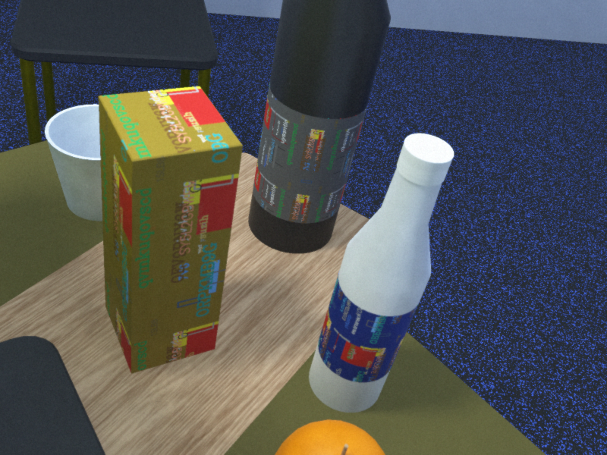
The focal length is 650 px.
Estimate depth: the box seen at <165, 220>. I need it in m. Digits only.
0.410

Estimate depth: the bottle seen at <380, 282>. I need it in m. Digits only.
0.416

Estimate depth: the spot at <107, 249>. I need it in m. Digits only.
0.485

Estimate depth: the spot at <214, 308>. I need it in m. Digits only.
0.493

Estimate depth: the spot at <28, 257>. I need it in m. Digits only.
0.569

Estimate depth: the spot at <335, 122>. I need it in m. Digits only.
0.539

